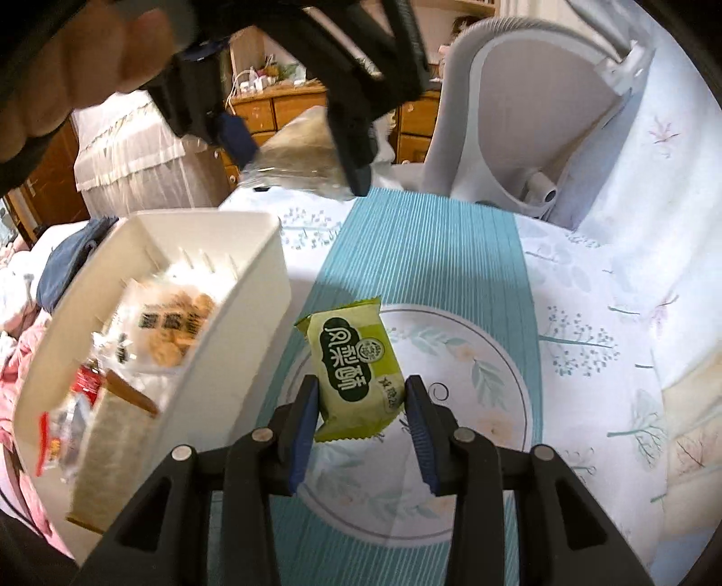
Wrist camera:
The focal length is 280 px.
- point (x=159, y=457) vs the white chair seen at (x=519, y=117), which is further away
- The white chair seen at (x=519, y=117).
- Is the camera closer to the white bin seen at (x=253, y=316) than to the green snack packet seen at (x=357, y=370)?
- No.
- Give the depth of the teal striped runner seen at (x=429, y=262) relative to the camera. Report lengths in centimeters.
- ~28.9 centimeters.
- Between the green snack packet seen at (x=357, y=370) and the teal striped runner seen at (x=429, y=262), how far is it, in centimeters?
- ~19.7 centimeters.
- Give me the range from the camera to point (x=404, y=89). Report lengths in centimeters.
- ~6.9 centimeters.
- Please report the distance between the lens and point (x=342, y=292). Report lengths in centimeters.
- ~26.5 centimeters.
